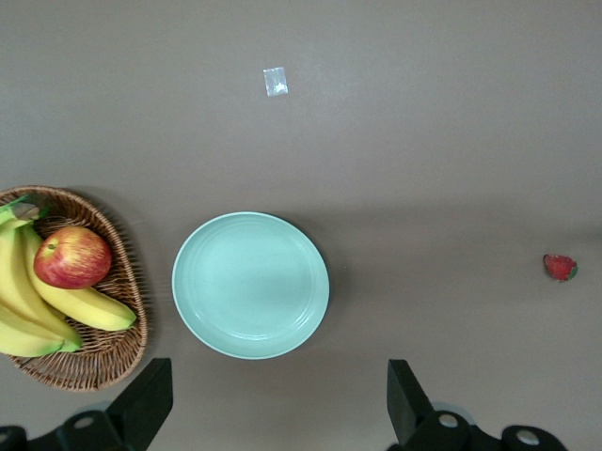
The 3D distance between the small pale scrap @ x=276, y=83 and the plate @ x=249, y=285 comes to 254 mm.
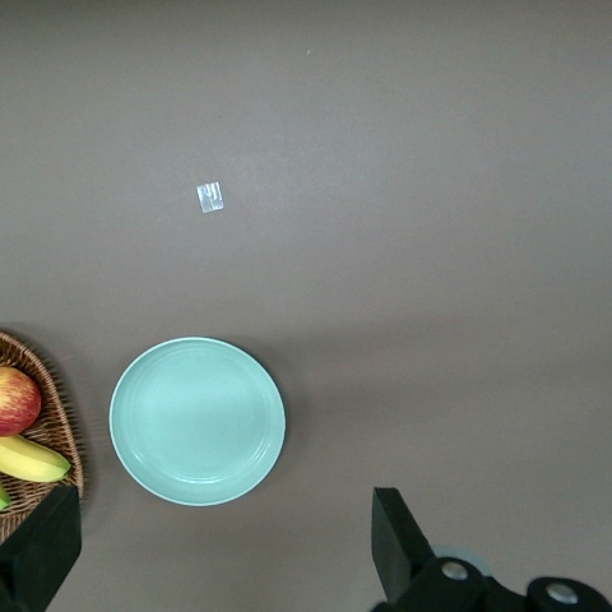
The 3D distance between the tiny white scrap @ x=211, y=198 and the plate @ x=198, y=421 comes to 256 mm.
